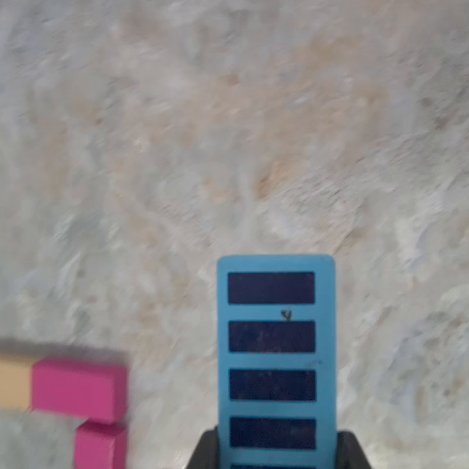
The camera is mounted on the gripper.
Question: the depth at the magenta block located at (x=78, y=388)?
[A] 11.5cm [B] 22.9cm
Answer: [B]

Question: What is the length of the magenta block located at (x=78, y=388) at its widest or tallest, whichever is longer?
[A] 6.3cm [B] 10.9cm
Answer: [A]

